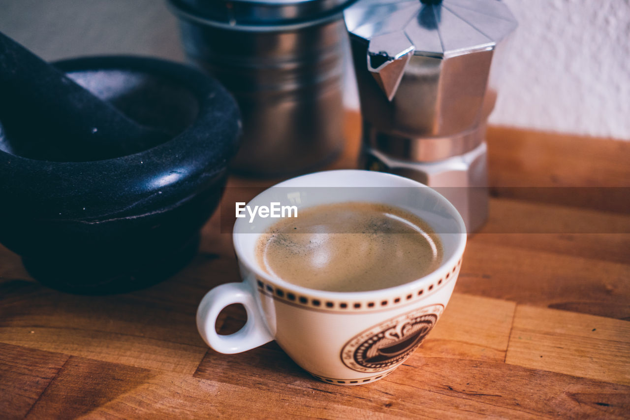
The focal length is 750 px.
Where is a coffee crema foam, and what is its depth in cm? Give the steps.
Location: (350, 247)
Edges: (256, 249), (441, 245)
Apparent size = √((441 − 256)² + (249 − 245)²) = 185 px
Physical size ≈ 7.3 cm
Distance from the camera = focal length × physical size ÷ apparent size = 750 × 7.3 ÷ 185 = 29.6 cm
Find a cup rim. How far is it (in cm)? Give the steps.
Location: (358, 294)
Edges: (236, 252), (466, 239)
Apparent size = √((466 − 236)² + (252 − 239)²) = 230 px
Physical size ≈ 8.0 cm
Distance from the camera = focal length × physical size ÷ apparent size = 750 × 8.0 ÷ 230 = 26.1 cm
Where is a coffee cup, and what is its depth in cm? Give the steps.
Location: (329, 313)
Edges: (202, 336), (465, 236)
Apparent size = √((465 − 202)² + (336 − 236)²) = 281 px
Physical size ≈ 10.3 cm
Distance from the camera = focal length × physical size ÷ apparent size = 750 × 10.3 ÷ 281 = 27.5 cm
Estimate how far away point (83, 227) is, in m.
0.29
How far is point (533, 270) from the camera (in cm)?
35.3
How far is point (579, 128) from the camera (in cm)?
43.4
